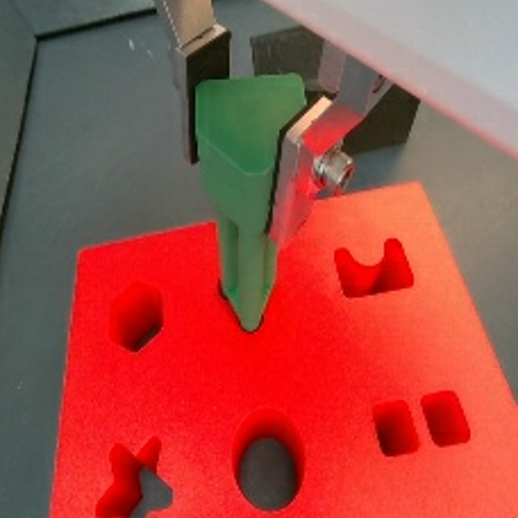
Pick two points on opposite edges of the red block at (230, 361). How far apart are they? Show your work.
Actual span ≈ 22.8 cm
Endpoints: (69, 361), (496, 361)
Span in pixels = 496 − 69 = 427 px
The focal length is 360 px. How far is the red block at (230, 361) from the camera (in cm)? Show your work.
Depth = focal length × actual span / span in pixels = 360 × 22.8 / 427 = 19.2 cm
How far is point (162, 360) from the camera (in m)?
0.20
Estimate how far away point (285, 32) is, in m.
0.33
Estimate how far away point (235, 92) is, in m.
0.14
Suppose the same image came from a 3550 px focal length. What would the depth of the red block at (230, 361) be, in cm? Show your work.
Depth = focal length × actual span / span in pixels = 3550 × 22.8 / 427 = 189.6 cm
